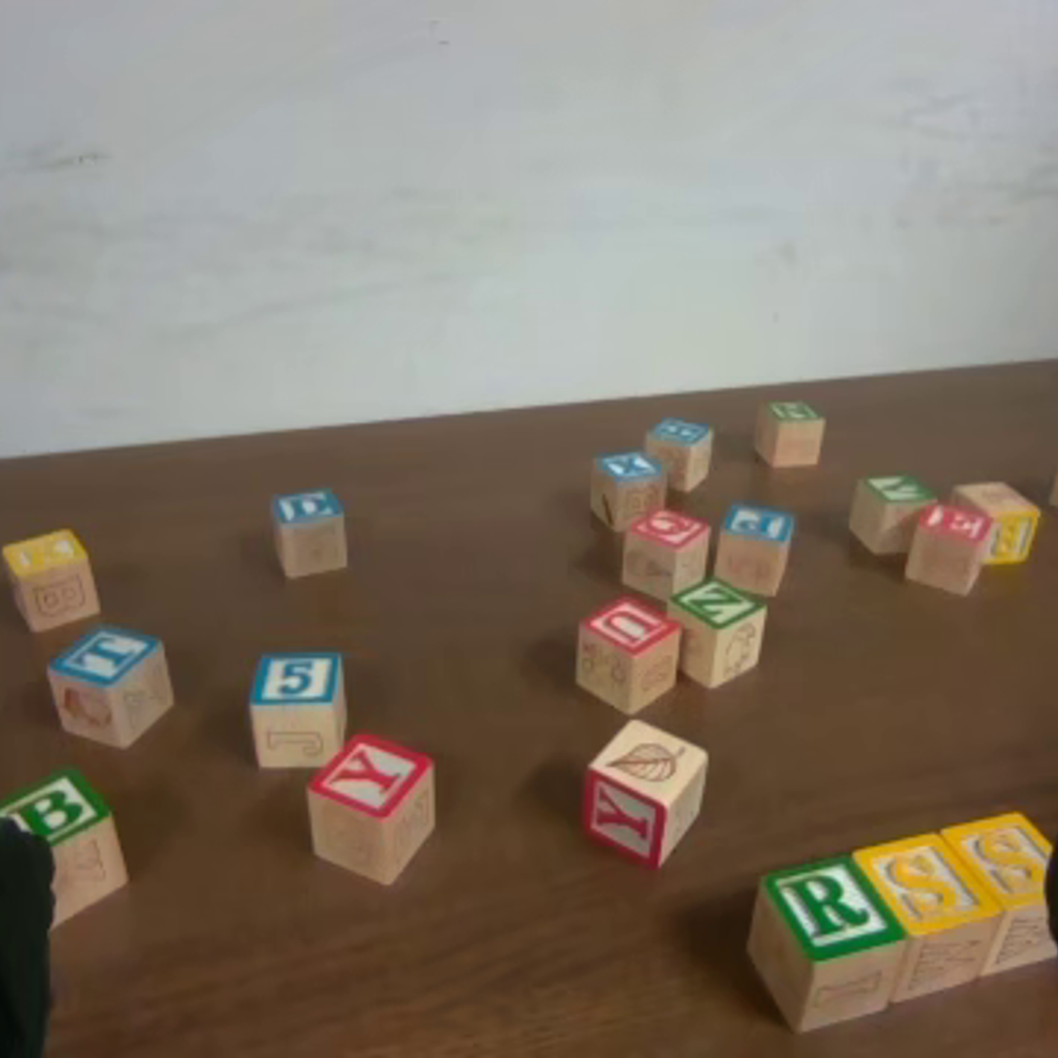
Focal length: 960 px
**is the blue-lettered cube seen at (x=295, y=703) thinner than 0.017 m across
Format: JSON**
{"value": false}

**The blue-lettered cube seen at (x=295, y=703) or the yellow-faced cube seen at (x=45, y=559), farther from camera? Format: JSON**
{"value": "yellow-faced cube"}

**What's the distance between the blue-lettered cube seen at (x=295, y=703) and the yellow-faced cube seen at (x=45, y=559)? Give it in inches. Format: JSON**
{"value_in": 6.3}

